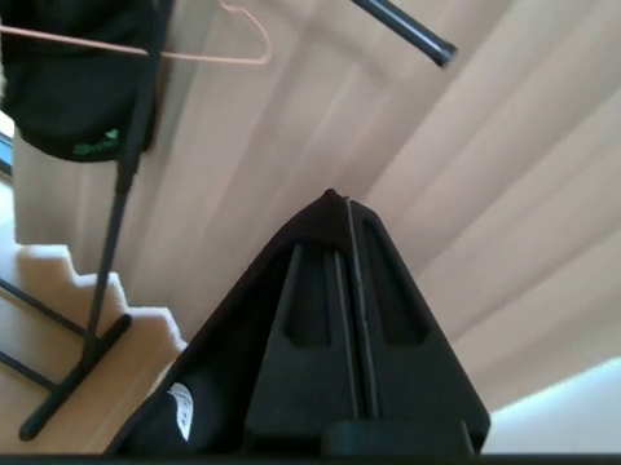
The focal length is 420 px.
Find the depth of the spot at [538, 34]. Reply in plain English. 579 millimetres from the camera.
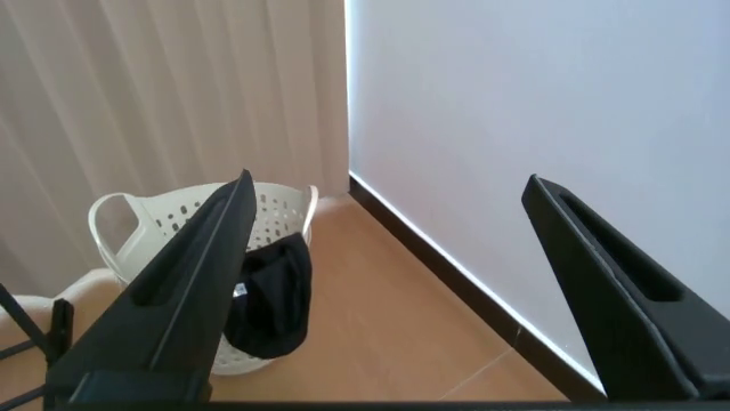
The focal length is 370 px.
Find the depth of the spot at [280, 203]. Reply in plain English. 933 millimetres from the camera.
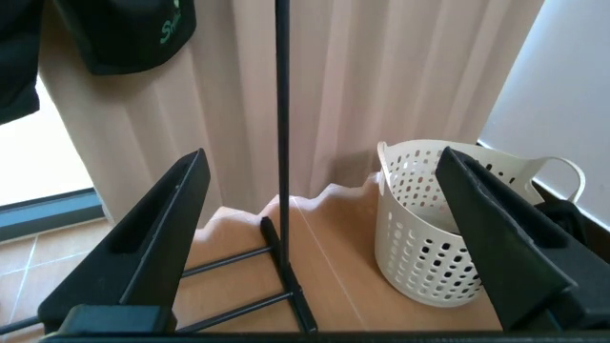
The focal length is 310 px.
Find the depth of the spot at [304, 203]. Reply in plain English. 1126 millimetres from the camera.
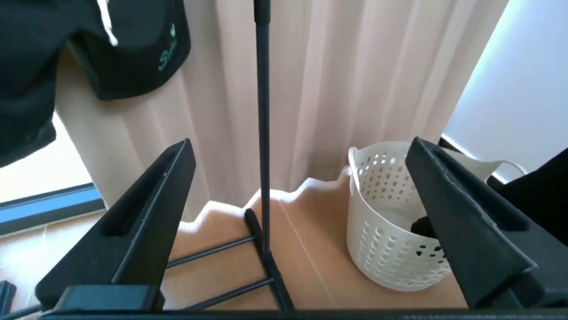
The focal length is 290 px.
Find the depth of the spot at [32, 232]. Reply in plain English. 1004 millimetres from the camera.
